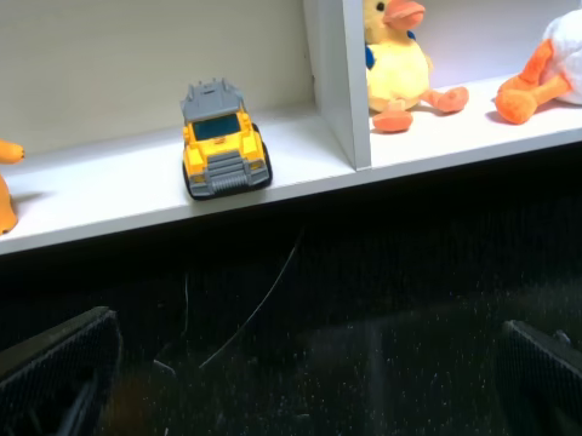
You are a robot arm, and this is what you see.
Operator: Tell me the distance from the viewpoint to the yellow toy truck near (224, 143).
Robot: Roughly 27 centimeters.
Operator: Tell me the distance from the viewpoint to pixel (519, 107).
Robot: Roughly 31 centimeters.
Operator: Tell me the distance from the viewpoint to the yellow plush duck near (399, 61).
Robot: Roughly 34 centimeters.
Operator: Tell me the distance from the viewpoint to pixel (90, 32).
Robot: Roughly 41 centimeters.
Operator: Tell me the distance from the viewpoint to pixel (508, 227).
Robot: Roughly 36 centimeters.
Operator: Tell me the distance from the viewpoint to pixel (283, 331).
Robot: Roughly 30 centimeters.
